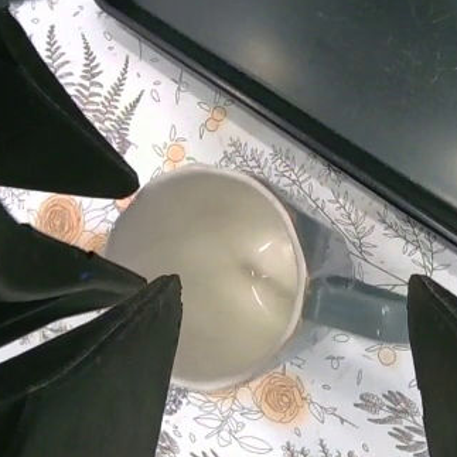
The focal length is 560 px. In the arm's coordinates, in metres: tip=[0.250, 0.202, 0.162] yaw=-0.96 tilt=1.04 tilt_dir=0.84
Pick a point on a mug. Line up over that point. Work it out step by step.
Mug: pixel (263, 269)
Spot straight below the gripper: (397, 287)
Gap right in the image ≈ -0.063 m
Gap up in the image ≈ 0.009 m
Image right, in the arm's axes = (cos(yaw), sin(yaw)) = (cos(-0.96), sin(-0.96)) = (0.574, -0.819)
Image up, in the arm's axes = (-sin(yaw), cos(yaw)) = (0.819, 0.574)
Move = gap right × image right + gap up × image up = -0.063 × (0.574, -0.819) + 0.009 × (0.819, 0.574) = (-0.029, 0.057) m
Target = tip + move = (0.250, 0.202) + (-0.029, 0.057) = (0.221, 0.259) m
Length of the move = √((-0.029)² + 0.057²) = 0.064 m
Already lined up (within 0.02 m)? 0.064 ≥ 0.02, so no
